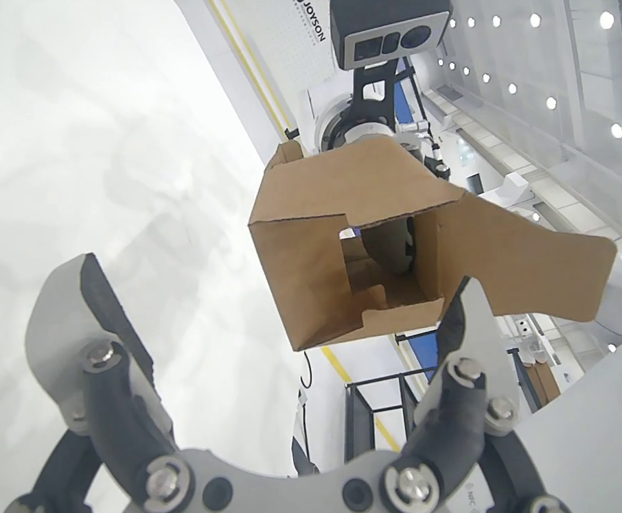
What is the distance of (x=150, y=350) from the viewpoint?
27.9 cm

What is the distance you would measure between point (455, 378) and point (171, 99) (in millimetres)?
483

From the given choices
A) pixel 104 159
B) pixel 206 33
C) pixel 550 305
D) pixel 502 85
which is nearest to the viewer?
pixel 550 305

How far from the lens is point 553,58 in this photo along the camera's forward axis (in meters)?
4.694

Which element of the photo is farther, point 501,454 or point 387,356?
point 387,356

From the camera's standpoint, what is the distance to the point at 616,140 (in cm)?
432.8

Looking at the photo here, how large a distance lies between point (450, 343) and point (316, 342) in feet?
0.294

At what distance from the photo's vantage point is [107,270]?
263 millimetres

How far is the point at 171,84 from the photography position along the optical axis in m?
0.446

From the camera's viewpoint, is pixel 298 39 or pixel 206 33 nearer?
pixel 206 33

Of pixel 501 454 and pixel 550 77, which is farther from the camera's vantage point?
pixel 550 77

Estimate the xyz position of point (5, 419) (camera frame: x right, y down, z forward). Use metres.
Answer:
(-0.173, 0.093, 0.165)

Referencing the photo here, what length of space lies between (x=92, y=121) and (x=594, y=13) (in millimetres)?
5728

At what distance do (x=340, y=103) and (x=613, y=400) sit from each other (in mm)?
427

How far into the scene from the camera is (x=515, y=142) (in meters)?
5.890

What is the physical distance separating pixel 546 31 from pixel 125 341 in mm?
6433

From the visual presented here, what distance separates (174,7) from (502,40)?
671.3cm

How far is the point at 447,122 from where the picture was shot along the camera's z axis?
19.818 feet

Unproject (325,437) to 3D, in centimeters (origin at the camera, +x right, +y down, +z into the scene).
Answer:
(8.0, 101.0, 180.6)

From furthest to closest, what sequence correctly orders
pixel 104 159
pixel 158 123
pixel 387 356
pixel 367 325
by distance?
1. pixel 387 356
2. pixel 158 123
3. pixel 104 159
4. pixel 367 325

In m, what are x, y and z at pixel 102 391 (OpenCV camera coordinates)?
(-0.042, 0.028, 0.063)

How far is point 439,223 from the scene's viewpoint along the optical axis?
14.6 cm

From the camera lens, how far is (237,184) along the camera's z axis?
54.4 centimetres
